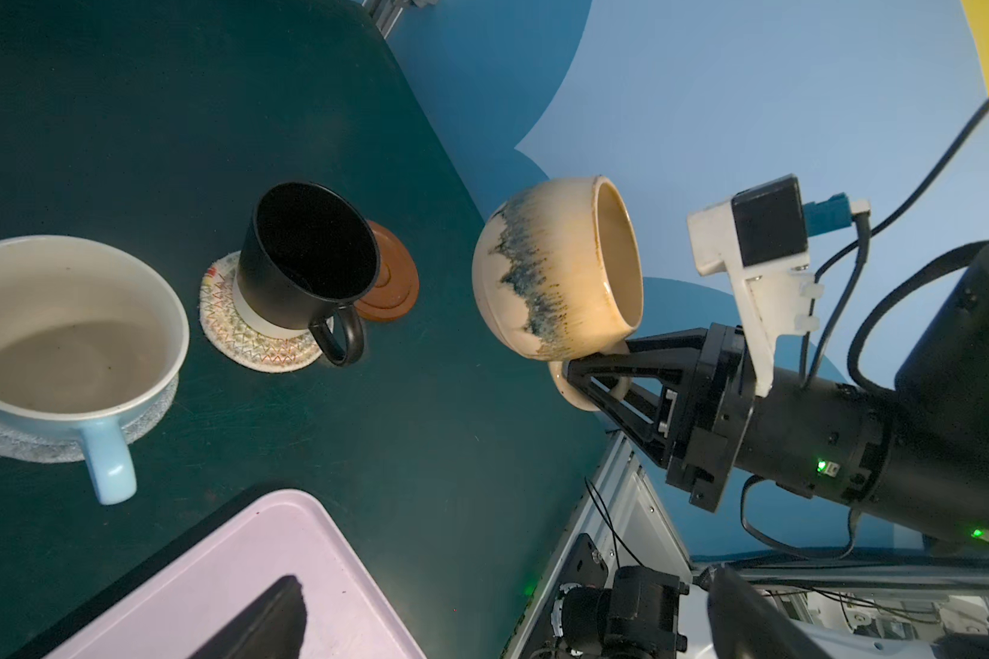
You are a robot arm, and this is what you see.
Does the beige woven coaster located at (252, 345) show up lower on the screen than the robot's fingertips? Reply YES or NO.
NO.

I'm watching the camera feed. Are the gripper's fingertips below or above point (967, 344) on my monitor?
Below.

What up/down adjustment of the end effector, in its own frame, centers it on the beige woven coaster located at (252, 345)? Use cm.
5.6 centimeters down.

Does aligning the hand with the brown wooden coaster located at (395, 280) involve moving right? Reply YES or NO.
NO.

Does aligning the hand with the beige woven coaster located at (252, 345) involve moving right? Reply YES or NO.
NO.

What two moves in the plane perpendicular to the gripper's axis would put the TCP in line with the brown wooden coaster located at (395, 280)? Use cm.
11.8 centimeters left; 4.7 centimeters down.

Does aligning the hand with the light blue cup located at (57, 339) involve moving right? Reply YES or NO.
NO.

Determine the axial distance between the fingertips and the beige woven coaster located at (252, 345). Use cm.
23.6 centimeters.

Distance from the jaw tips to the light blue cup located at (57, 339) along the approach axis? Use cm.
16.7 centimeters.

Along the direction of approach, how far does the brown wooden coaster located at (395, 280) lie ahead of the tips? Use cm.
36.9 centimeters.

